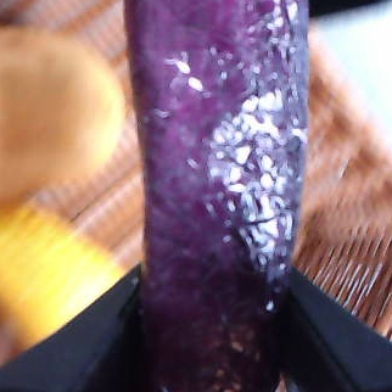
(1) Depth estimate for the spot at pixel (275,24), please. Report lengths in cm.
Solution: 8.4 centimetres
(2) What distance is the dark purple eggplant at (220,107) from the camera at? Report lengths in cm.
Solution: 8.4 centimetres
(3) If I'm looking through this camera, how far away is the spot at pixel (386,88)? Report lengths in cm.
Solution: 52.4 centimetres
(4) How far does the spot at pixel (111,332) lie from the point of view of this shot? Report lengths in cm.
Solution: 9.3 centimetres
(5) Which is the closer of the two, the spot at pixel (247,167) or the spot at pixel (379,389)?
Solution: The spot at pixel (379,389)
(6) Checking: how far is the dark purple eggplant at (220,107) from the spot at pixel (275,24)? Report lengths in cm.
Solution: 1.6 centimetres
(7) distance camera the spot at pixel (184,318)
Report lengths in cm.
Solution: 9.3 centimetres
